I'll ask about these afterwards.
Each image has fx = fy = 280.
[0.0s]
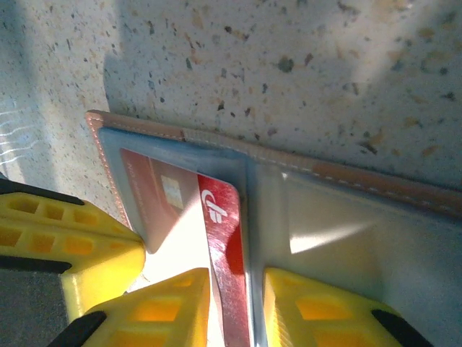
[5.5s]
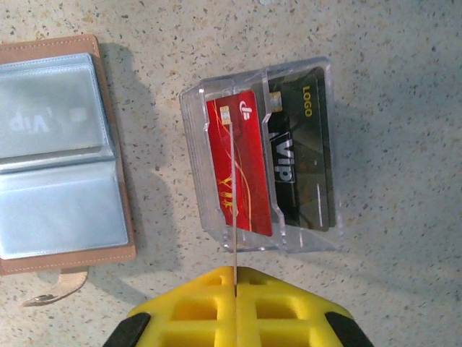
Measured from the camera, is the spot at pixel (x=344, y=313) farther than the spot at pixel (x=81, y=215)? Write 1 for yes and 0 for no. 0
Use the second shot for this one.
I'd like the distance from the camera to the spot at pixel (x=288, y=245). About 0.163 m.
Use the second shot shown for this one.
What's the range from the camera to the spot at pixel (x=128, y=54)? About 0.192 m.
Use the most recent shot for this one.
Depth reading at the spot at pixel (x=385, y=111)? About 0.205 m.
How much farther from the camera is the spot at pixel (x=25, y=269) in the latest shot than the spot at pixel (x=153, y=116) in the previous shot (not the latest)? 0.107 m.
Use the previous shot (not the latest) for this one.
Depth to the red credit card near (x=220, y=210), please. About 0.085 m.
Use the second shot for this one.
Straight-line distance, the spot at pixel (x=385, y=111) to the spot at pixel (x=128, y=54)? About 0.187 m.
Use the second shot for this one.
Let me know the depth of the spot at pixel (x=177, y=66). About 0.195 m.
